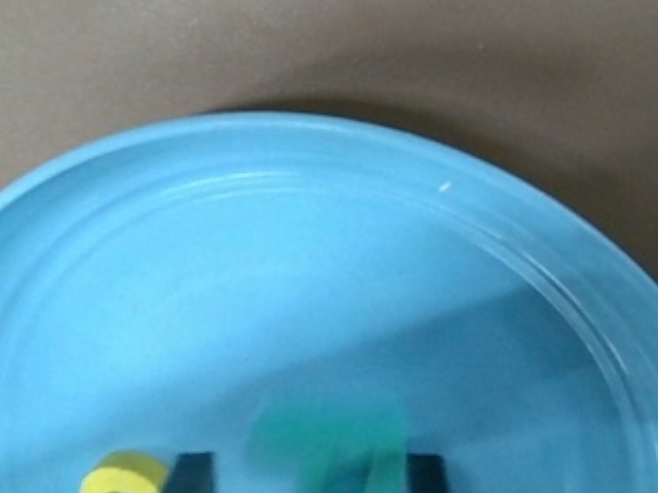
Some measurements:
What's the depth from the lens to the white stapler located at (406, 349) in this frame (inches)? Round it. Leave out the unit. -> No white stapler in this image
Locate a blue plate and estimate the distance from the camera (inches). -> (101, 289), 7 inches
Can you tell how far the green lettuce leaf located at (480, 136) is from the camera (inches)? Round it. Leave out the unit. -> Not in this picture
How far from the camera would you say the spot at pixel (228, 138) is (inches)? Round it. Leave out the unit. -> 6
